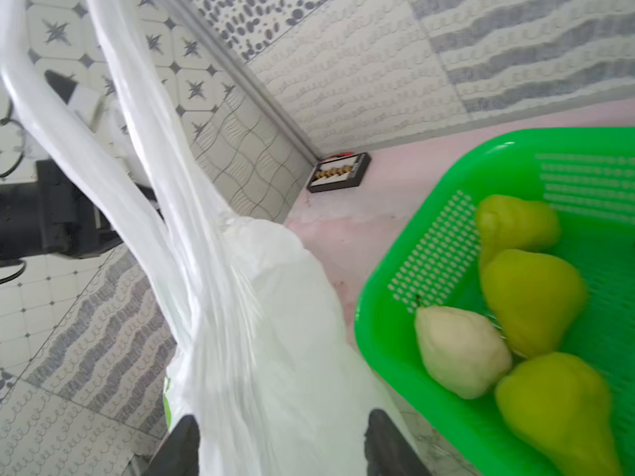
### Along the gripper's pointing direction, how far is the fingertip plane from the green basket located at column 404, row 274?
Approximately 25.5 cm.

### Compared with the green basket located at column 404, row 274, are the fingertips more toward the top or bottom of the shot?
The fingertips are nearer the bottom of the shot than the green basket located at column 404, row 274.

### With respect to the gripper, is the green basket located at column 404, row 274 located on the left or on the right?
Looks like right.

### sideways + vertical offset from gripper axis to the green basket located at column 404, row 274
You'd move 13.4 cm right and 11.5 cm down.

